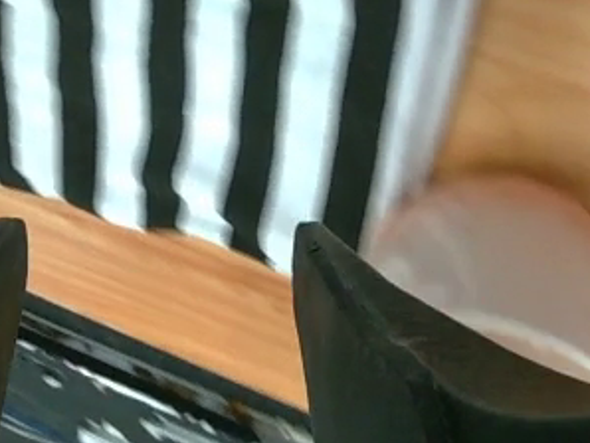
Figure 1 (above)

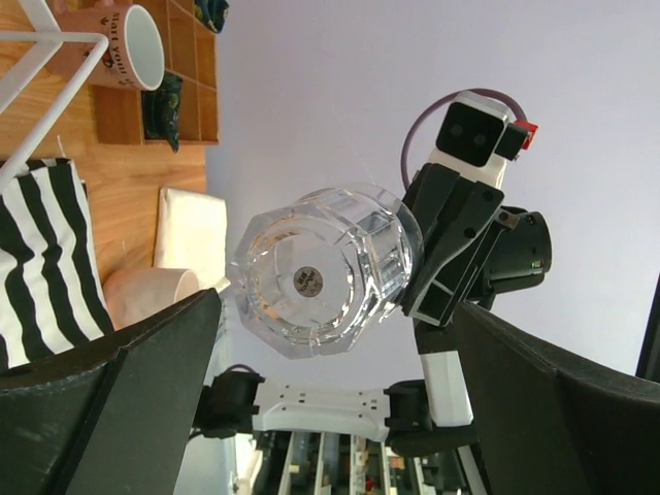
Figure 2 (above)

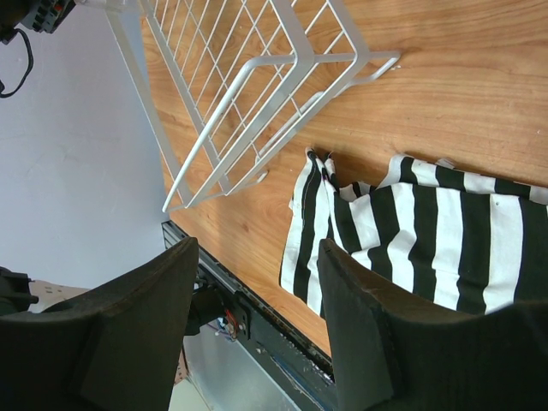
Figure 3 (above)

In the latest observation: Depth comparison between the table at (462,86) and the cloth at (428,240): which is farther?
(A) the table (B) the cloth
B
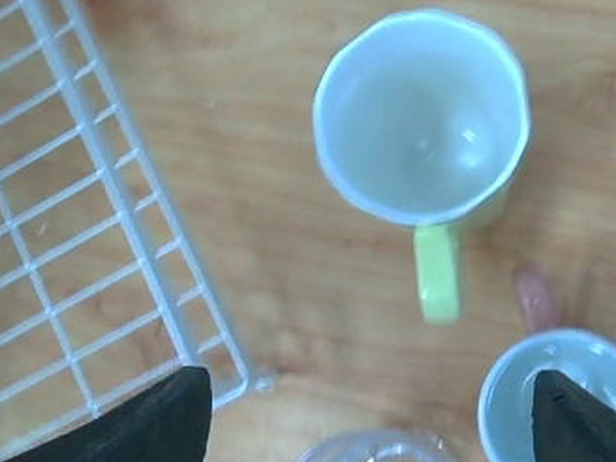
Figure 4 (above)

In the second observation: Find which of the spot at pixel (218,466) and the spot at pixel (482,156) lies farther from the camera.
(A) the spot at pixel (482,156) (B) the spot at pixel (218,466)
B
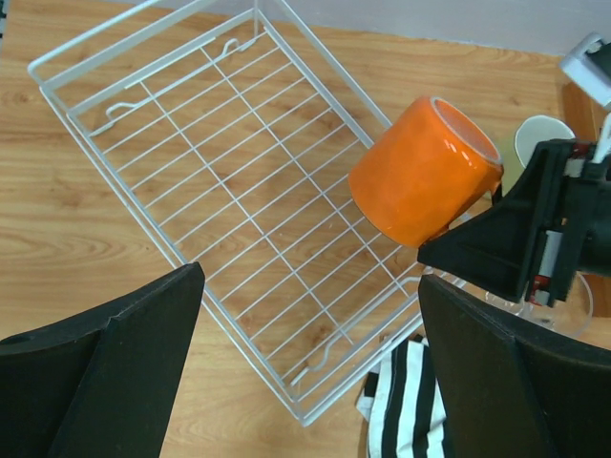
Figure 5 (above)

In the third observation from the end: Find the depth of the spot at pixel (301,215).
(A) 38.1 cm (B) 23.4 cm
A
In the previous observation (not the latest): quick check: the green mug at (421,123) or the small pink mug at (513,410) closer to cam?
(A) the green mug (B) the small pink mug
B
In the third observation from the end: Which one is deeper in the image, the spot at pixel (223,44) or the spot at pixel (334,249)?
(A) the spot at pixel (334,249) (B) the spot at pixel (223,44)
B
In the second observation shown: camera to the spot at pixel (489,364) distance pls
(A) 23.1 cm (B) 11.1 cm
B
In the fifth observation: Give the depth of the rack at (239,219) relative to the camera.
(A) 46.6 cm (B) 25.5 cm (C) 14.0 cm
A
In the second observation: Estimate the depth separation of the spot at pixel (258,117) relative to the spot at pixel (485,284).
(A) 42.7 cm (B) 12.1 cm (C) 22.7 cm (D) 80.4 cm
A
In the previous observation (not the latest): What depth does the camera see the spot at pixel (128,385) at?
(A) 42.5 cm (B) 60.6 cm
A
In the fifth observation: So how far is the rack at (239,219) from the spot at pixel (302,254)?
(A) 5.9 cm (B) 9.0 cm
B
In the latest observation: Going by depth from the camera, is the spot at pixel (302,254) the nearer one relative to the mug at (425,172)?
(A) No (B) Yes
A
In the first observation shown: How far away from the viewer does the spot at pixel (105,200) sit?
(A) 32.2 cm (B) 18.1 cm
A
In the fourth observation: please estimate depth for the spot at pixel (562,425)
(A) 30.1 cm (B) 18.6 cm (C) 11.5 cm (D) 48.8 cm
C
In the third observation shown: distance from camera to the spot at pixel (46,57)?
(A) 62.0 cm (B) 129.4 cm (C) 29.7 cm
A
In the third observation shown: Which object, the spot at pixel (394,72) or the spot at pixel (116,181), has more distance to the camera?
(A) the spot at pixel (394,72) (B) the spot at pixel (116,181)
B
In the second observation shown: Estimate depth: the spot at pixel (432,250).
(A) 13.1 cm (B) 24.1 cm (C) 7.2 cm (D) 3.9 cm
B
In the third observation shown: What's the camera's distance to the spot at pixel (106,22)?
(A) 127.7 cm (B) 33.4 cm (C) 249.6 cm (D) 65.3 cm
D
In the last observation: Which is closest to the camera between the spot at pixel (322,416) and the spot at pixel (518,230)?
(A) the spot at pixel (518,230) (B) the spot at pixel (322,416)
A
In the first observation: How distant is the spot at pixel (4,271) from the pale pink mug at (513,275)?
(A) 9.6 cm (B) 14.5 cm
B
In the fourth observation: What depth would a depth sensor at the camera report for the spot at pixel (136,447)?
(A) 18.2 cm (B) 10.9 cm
B
